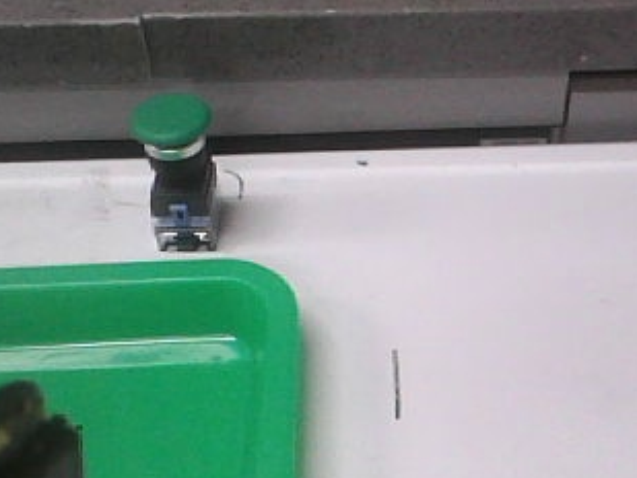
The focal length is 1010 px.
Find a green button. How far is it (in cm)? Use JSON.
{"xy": [168, 120], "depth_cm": 48.1}
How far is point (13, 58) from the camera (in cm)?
52.4
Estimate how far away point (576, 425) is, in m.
0.43
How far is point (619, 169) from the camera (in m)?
0.56
